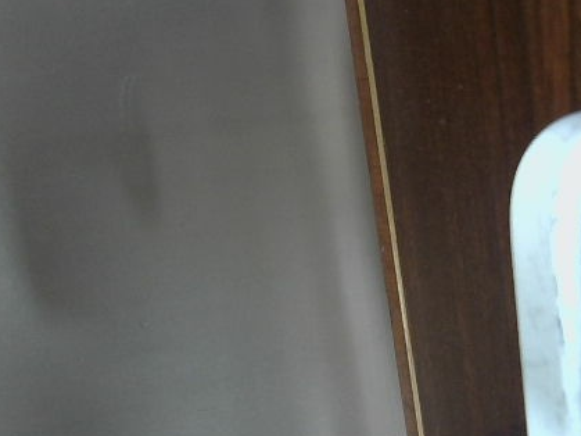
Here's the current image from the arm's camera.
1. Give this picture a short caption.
Grey surface beside dark wood
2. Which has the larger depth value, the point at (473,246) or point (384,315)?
point (384,315)
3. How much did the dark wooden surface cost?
Can't tell from a photo.
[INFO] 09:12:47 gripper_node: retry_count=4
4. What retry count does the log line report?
The log reports a retry count of 4.
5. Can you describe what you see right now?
I see a plain grey surface on the left, a dark brown wood-grain surface with a light strip along its edge, and a rounded whitish object at the right edge.
